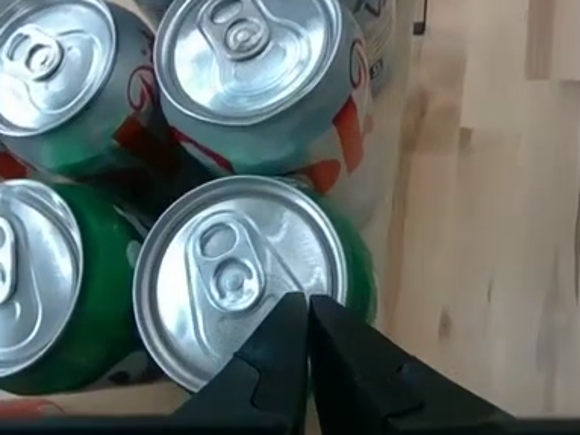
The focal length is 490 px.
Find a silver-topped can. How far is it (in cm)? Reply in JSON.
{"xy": [62, 87], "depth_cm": 14.8}
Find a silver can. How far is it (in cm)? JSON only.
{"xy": [261, 58], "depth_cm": 13.2}
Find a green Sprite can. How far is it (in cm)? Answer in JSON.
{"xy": [247, 244], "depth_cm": 11.7}
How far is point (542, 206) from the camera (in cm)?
35.1
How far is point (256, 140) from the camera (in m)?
0.133
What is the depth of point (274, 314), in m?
0.092
